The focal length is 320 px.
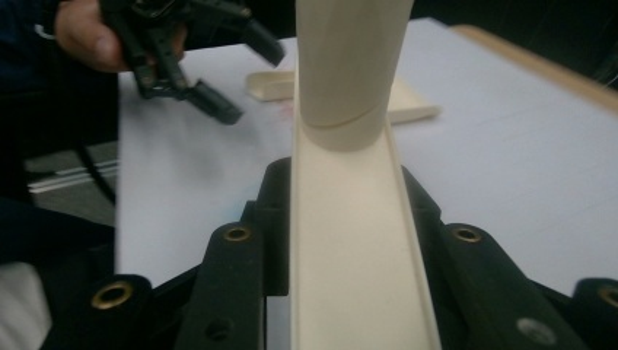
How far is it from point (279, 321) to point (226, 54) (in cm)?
35.4

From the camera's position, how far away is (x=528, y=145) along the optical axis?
0.302 metres

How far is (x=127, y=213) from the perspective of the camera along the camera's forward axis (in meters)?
0.233

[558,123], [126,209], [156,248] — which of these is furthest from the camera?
[558,123]

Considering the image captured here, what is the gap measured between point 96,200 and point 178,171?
1019mm

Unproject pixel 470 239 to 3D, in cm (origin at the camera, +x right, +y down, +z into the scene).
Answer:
(3.6, 1.4, 6.9)

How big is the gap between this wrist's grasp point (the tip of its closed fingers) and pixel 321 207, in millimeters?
31

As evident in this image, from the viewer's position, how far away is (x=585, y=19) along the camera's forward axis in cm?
127.0

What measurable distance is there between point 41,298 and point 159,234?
10.1 cm

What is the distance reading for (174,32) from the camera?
241mm

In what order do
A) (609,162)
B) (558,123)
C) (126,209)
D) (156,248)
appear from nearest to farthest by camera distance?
(156,248) → (126,209) → (609,162) → (558,123)

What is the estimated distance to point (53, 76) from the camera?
0.984ft

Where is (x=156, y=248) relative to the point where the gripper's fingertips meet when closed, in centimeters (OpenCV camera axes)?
(-11.1, 4.3, 10.0)

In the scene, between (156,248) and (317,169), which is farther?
(156,248)

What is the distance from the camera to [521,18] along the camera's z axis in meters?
1.284

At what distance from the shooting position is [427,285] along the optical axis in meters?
0.066

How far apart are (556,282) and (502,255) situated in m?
0.189

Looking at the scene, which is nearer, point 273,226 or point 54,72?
point 273,226

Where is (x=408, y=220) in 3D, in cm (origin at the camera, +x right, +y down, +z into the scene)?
(2.4, 1.1, 7.7)

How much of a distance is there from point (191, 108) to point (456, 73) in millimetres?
326

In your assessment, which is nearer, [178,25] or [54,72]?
[178,25]

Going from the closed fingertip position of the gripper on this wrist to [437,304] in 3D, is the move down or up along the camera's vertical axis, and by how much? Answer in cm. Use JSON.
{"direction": "down", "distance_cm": 2.1}

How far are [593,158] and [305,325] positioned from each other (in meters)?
0.352

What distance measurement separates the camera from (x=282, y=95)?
34.4 cm

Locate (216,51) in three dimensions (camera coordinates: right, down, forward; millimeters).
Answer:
(-124, -166, 426)

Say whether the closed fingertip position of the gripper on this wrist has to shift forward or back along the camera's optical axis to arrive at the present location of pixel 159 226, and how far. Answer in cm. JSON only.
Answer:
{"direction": "forward", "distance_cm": 11.2}

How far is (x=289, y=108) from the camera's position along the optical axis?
0.336 meters
